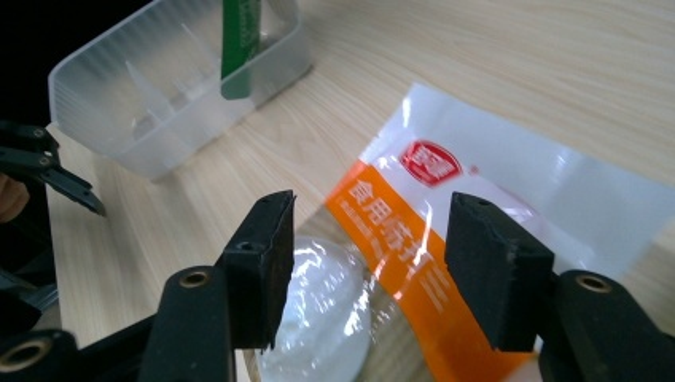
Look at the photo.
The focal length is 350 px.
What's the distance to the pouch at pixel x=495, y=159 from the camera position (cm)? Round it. Somewhere near 16 centimeters.
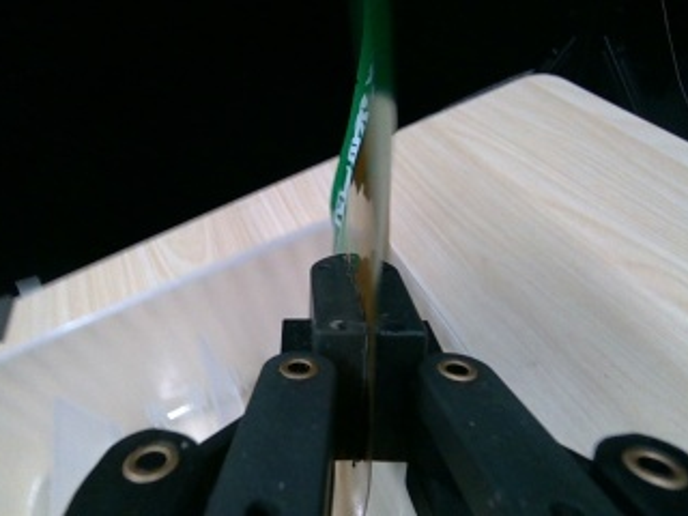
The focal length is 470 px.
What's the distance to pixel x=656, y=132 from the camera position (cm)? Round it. Somewhere near 37 centimeters.
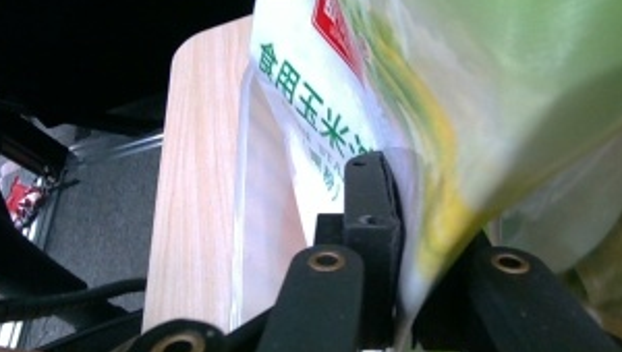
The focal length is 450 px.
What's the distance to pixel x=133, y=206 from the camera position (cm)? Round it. Somewhere near 116 centimeters.
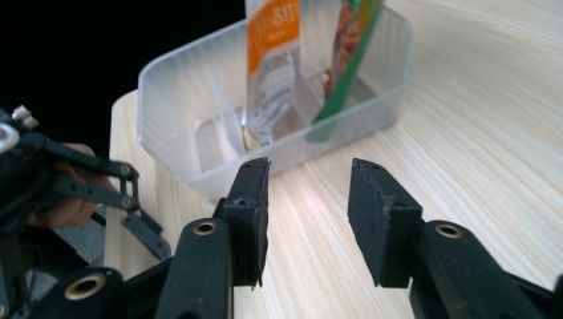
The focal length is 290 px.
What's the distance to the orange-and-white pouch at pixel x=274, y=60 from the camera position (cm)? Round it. Somewhere near 25 centimeters.
